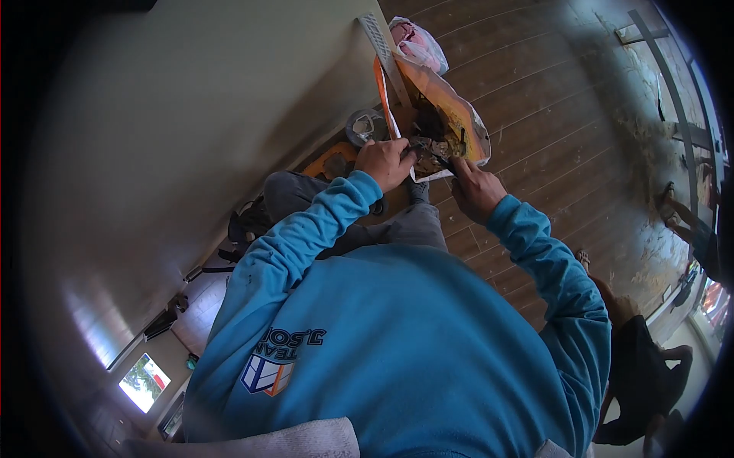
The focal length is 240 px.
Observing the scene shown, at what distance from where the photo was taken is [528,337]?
0.700 ft

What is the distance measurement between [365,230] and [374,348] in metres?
0.437

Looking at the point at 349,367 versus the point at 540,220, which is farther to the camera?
the point at 540,220

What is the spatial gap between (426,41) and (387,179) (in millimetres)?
860

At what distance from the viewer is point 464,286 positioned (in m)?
0.316

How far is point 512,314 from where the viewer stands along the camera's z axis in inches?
10.12

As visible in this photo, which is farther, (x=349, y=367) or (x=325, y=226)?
(x=325, y=226)

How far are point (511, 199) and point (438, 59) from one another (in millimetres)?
911

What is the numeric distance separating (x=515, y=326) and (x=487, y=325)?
4.0 centimetres

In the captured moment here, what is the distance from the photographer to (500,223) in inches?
12.83

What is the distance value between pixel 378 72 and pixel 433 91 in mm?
224

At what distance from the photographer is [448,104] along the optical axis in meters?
0.638

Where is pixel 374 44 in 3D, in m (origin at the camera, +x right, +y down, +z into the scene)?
(-0.011, -0.469, 0.436)

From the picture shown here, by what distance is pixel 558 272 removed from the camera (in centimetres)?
26.2

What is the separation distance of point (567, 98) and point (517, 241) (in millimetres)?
1402

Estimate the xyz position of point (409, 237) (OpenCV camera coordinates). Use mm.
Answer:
(78, 10, 593)

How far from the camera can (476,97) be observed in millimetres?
1004

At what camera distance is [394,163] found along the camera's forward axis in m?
0.359

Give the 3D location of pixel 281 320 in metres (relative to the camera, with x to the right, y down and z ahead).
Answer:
(-0.109, 0.096, 0.232)

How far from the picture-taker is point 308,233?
1.035 feet
